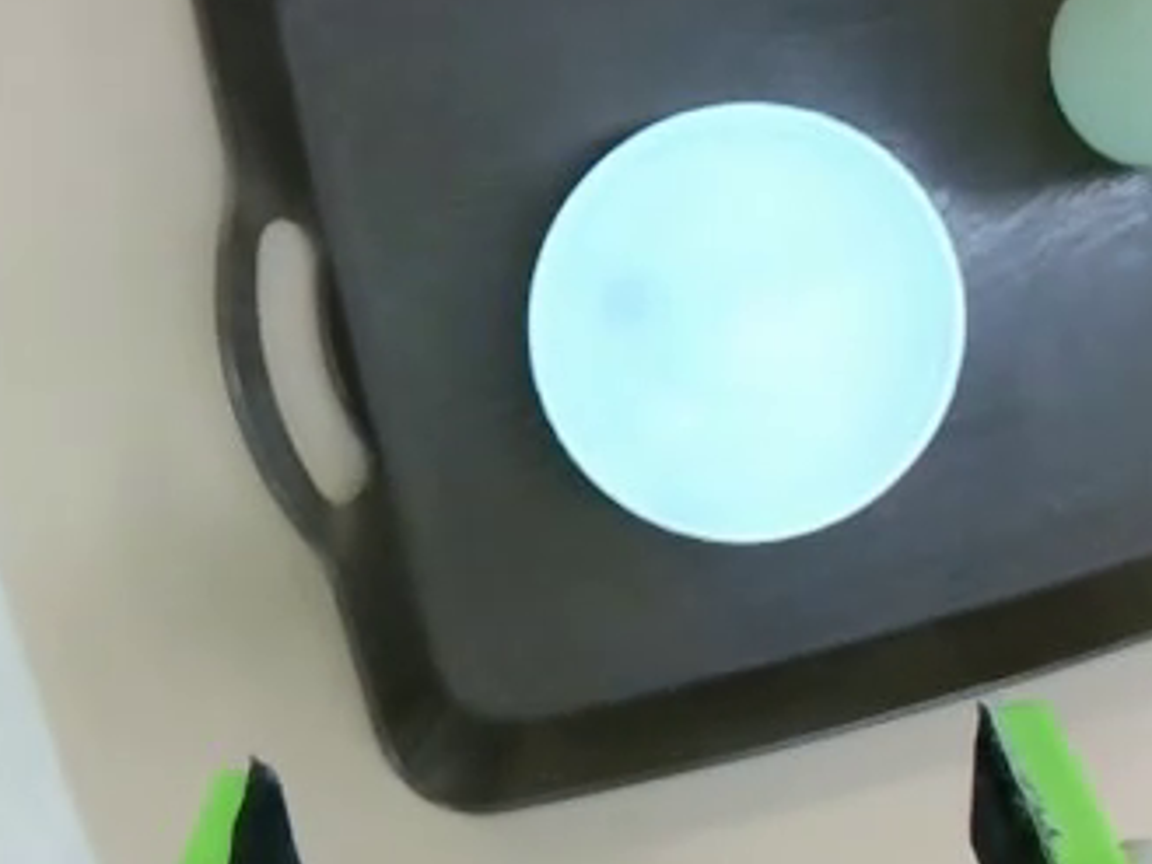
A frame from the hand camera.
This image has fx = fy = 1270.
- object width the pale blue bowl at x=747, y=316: 12 centimeters.
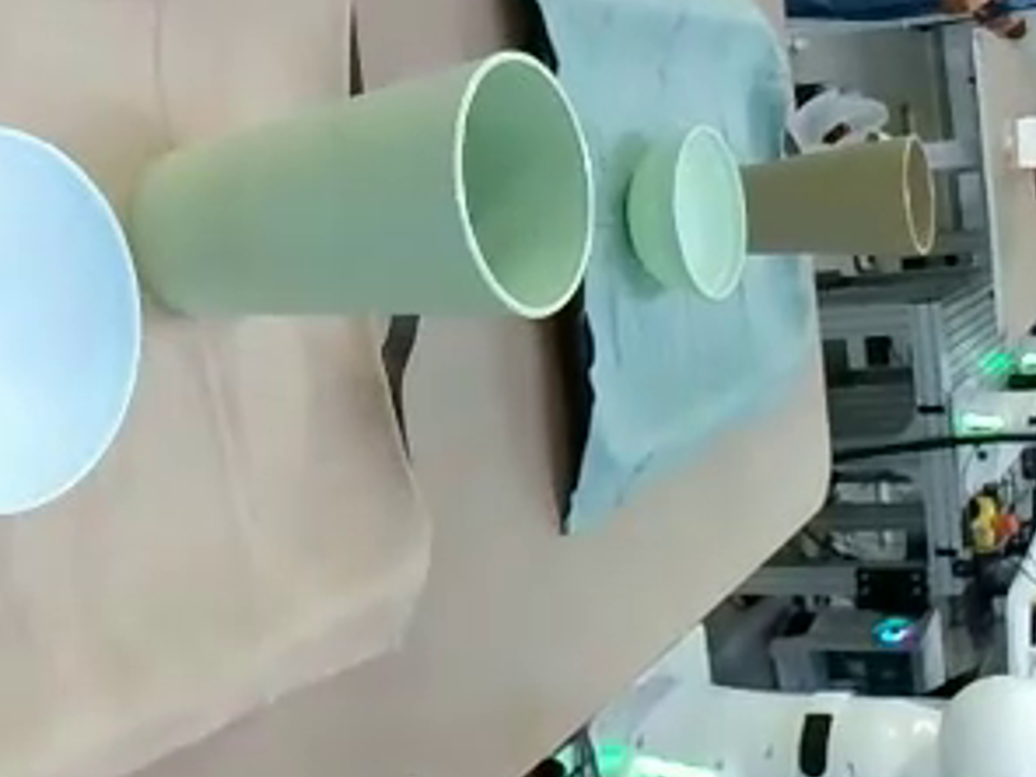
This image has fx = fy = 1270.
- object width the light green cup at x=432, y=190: 7 centimeters.
